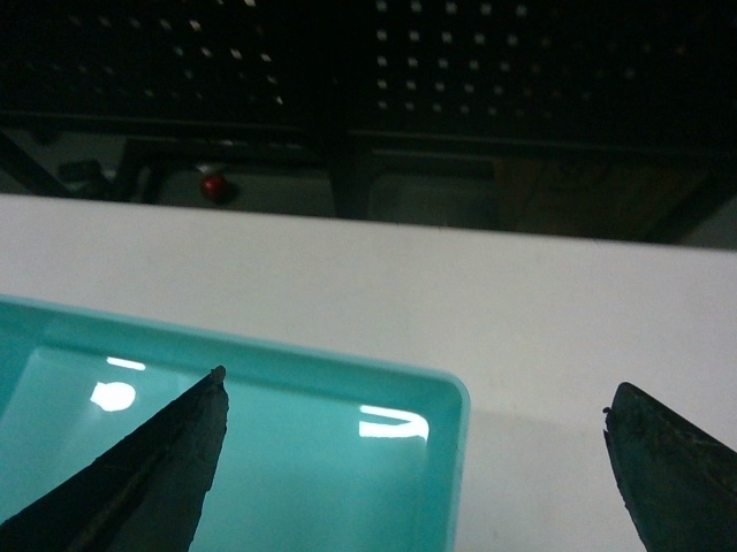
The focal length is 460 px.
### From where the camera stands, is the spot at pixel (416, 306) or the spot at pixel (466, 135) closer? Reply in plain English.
The spot at pixel (416, 306) is closer.

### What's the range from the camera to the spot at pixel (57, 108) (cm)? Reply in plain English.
Somewhere near 64 centimeters.

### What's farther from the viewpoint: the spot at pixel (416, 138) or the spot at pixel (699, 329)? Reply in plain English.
My answer is the spot at pixel (416, 138).

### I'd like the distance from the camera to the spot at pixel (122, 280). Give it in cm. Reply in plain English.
Roughly 37 centimeters.

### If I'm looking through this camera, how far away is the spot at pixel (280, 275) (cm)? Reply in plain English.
Roughly 36 centimeters.

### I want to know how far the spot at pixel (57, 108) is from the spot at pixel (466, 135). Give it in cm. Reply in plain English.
I get 57 centimeters.

